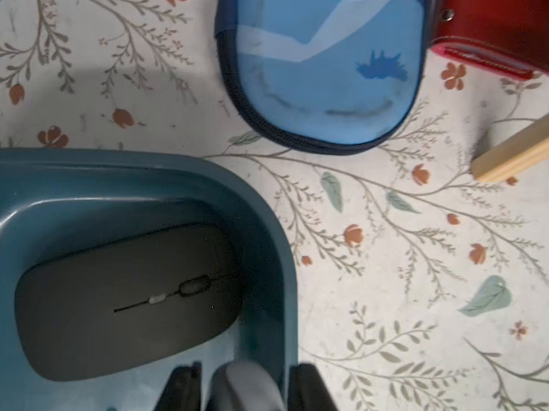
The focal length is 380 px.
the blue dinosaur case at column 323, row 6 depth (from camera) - 18.7 cm.
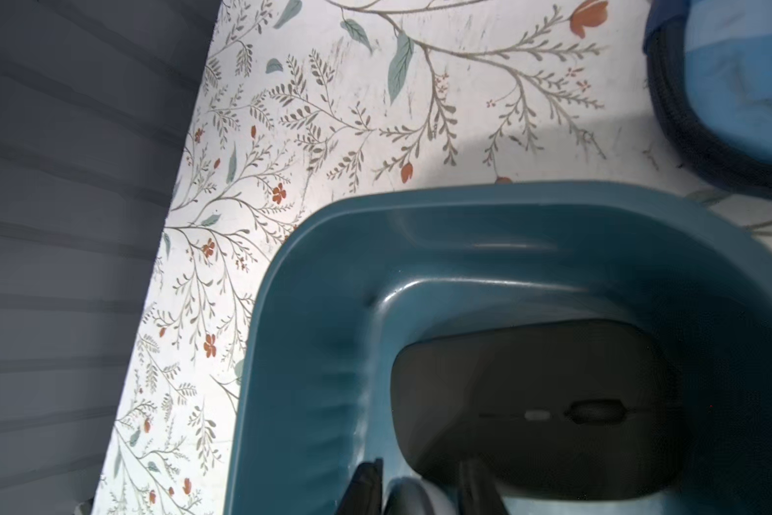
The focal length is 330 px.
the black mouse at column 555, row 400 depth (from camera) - 11.3 cm.
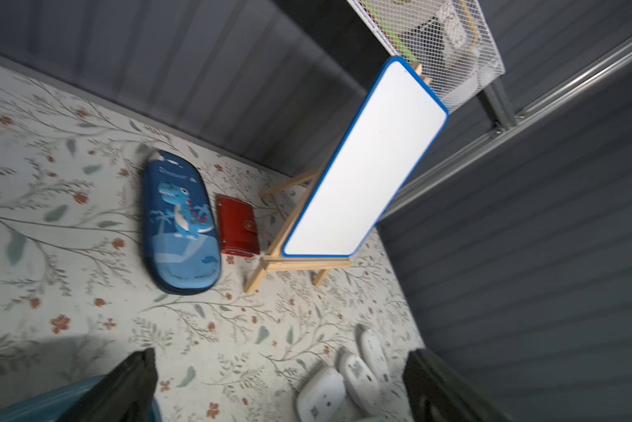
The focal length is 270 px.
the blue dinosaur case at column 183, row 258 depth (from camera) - 36.7 cm.
